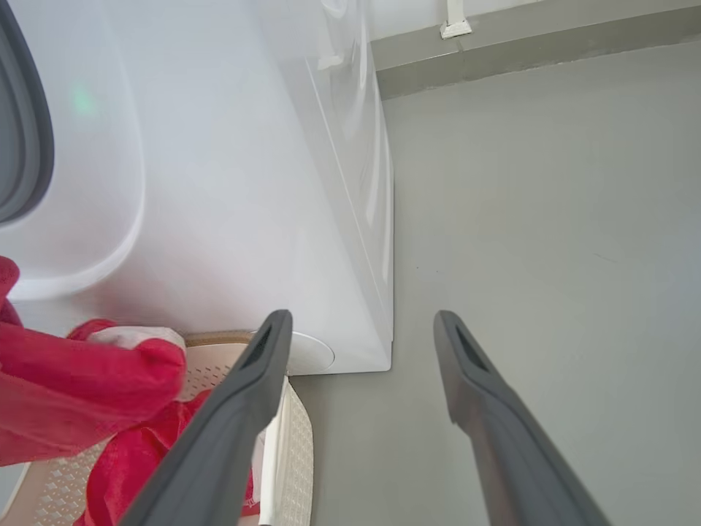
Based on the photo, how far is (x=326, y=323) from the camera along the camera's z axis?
1.146ft

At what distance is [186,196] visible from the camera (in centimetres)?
24.3

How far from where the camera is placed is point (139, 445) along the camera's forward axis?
0.32 m

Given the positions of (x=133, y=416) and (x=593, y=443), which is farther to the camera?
(x=593, y=443)

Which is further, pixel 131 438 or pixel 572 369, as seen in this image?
pixel 572 369

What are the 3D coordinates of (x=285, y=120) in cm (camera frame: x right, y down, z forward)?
(-3.6, -7.8, 20.2)

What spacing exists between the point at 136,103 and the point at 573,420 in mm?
459

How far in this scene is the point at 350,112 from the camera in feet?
1.13

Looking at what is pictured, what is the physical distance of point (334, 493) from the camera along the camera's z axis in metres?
0.37

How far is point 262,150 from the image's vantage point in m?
0.21

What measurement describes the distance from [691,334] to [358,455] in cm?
39.9

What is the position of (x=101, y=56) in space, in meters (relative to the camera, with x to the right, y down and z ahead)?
(-0.135, -0.112, 0.199)

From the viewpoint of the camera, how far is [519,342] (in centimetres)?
43.2

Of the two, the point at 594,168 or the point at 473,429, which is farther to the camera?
the point at 594,168

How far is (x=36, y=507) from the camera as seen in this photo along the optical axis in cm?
32.7

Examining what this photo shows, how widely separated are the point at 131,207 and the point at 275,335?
23.3cm

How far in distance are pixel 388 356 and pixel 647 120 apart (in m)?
0.67
